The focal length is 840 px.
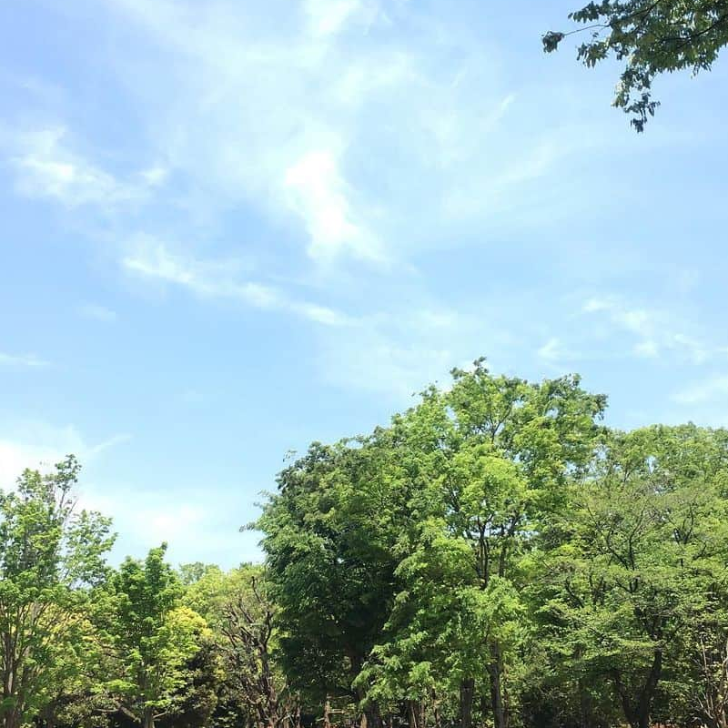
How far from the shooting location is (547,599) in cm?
3852

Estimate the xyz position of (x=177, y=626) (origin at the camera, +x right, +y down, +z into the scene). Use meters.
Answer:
(-10.31, 14.55, 46.40)

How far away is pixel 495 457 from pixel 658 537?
312 inches

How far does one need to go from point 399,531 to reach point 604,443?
14988 millimetres

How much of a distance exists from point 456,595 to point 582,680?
6416 mm

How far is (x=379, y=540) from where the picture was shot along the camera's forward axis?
38.7 m

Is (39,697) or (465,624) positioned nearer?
(465,624)

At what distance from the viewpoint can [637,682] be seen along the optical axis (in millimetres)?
38771

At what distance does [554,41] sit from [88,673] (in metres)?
46.2

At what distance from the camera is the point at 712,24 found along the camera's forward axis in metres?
8.36

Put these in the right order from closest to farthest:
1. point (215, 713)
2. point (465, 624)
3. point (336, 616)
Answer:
point (465, 624) → point (336, 616) → point (215, 713)

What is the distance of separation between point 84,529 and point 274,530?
11702 millimetres

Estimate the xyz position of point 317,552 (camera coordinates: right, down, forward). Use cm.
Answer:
(-216, 873, 3870)

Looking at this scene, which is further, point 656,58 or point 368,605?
point 368,605

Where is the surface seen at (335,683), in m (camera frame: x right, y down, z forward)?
(-1.43, 15.96, 41.82)

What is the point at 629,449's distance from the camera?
48.1m

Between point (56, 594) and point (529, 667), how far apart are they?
23.4m

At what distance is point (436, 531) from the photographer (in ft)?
115

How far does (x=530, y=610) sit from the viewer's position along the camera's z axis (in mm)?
36699

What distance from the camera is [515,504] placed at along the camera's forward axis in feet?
126

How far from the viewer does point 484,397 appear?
135ft

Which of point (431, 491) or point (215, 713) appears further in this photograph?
point (215, 713)

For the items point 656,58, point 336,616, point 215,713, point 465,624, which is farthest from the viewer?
point 215,713
